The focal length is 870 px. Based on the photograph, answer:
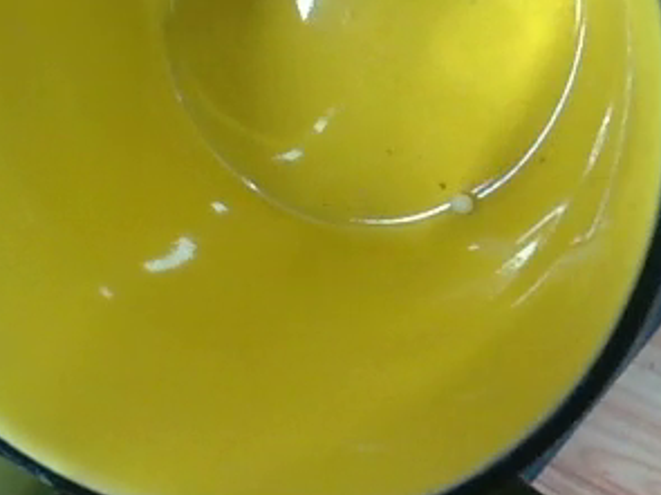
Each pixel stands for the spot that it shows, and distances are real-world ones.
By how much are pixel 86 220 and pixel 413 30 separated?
0.05m

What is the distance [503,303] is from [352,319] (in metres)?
0.02

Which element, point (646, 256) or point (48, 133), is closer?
point (646, 256)

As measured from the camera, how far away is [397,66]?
128 millimetres

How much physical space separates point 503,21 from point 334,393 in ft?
0.18

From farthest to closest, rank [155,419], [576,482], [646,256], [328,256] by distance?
[576,482]
[328,256]
[155,419]
[646,256]

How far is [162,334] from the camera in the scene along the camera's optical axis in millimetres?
112

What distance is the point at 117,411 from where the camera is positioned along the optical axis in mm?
102

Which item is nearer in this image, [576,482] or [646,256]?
[646,256]

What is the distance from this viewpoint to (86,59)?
122 millimetres

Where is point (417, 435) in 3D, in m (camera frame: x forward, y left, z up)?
(0.093, -0.010, -0.020)

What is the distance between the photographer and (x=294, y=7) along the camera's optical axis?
0.13 m

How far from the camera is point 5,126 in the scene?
113mm

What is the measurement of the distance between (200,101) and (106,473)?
0.06 meters

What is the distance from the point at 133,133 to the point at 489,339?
6.0 centimetres

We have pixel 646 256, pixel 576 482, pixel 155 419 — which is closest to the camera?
pixel 646 256

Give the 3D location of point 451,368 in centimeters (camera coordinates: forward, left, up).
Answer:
(9.9, -1.4, -1.4)

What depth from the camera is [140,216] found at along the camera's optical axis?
0.12 m

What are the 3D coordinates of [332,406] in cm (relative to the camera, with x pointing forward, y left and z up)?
(10.2, 0.0, -1.9)

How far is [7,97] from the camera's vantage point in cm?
11.3

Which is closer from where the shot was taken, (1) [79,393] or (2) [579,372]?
(2) [579,372]

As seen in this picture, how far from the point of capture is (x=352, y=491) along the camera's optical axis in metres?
0.09
